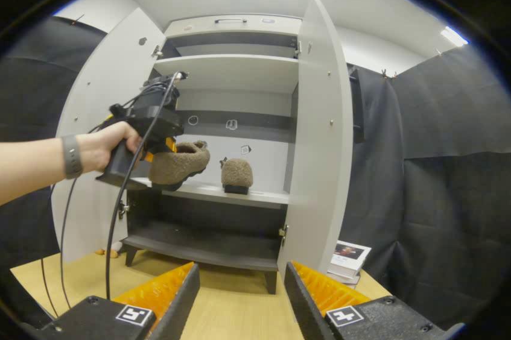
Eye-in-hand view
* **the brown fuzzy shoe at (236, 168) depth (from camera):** 41 centimetres
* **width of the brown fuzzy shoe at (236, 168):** 7 centimetres
